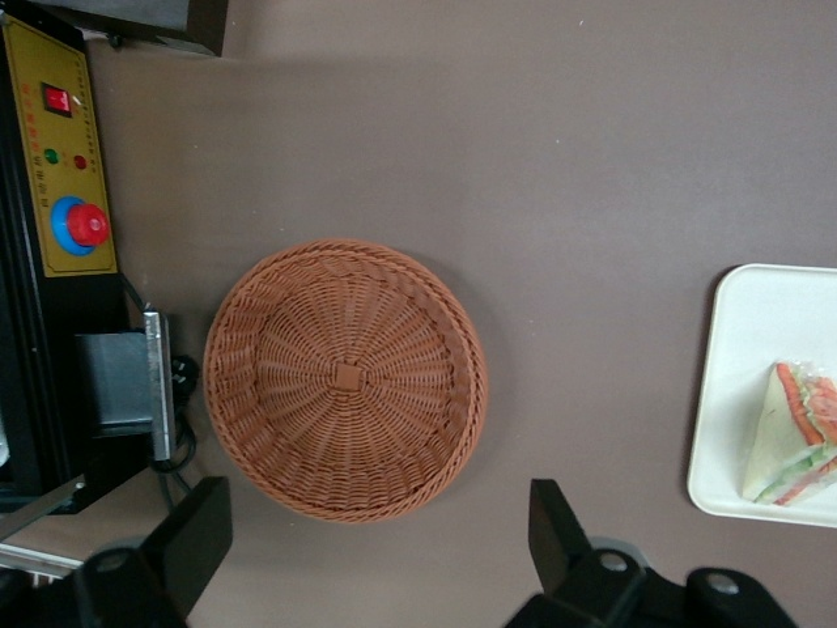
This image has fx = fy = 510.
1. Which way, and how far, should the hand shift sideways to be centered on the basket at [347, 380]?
Left: 0.066 m.
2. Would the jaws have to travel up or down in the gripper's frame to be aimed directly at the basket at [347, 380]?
Down.
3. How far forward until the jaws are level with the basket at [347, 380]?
Roughly 0.374 m.
